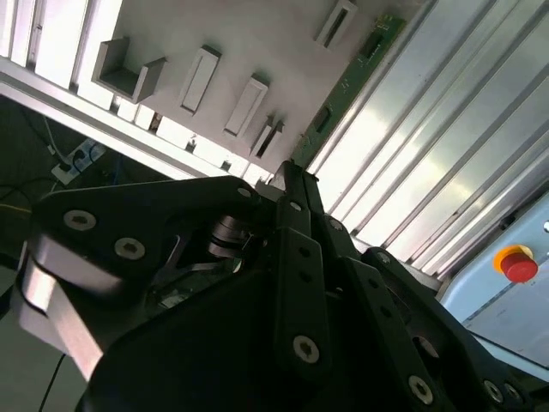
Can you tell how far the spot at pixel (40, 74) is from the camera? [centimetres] 31.1 centimetres
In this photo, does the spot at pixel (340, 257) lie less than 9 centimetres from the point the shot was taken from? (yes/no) no
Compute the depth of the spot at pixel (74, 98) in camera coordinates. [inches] 12.6 inches
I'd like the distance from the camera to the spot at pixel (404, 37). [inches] 11.0 inches
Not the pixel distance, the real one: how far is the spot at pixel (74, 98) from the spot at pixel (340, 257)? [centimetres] 32.0 centimetres
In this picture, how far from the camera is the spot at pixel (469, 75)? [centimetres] 29.1 centimetres
